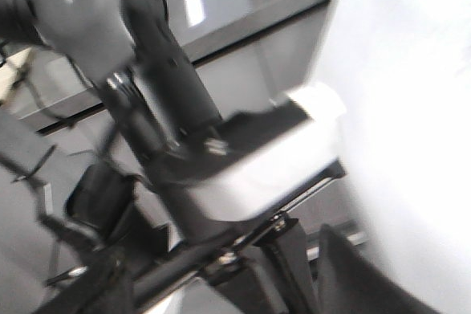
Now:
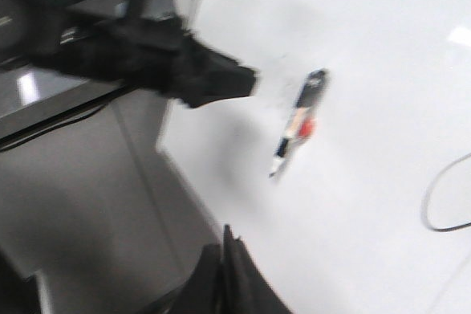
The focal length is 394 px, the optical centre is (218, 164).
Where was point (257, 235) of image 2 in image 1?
[397, 230]
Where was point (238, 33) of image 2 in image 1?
out of view
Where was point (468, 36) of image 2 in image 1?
out of view
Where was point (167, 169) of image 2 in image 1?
hidden
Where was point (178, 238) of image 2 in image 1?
hidden
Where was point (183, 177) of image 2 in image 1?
hidden
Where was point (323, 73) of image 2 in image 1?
out of view
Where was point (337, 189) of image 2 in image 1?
out of view
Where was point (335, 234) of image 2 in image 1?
out of view
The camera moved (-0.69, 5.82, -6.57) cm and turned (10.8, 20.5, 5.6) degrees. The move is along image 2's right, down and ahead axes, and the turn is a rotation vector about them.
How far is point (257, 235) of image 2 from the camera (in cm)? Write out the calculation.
Match in image 1: (397, 230)
Lens distortion: small
Without the rotation = (397, 230) rotated by (-10.8, -20.5, -5.6) degrees = (258, 290)
Disparity in y = 290 - 235 = 55 px
Pixels from centre = 290 - 164 = 126 px
Depth = (focal length * move down - pixels from centre * move ahead) / disparity = (394 * 5.82 - 126 * (-6.57)) / 55 = (2293.08 - (-827.82)) / 55 = 3120.9 / 55 = 56.7 cm
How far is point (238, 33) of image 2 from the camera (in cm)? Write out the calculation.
Match in image 1: out of view, so can't triangulate
Depth ≈ 58.5 cm
